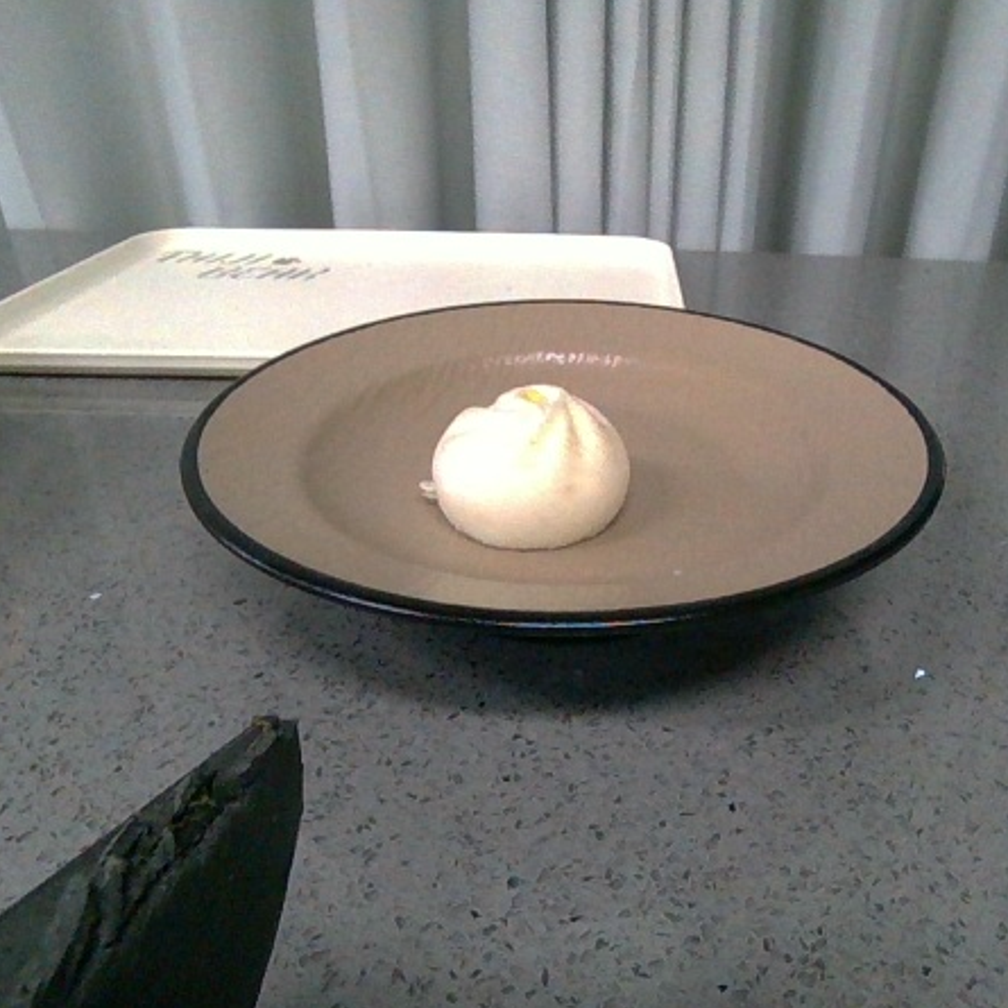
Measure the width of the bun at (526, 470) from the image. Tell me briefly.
The estimated width of the bun at (526, 470) is 55 mm.
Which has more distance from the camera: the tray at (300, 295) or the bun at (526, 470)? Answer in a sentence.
Comparing the bun at (526, 470) with the tray at (300, 295), the object at greater depth is the tray.
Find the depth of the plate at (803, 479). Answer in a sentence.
Along the camera's viewing axis, the plate at (803, 479) is 283 mm out.
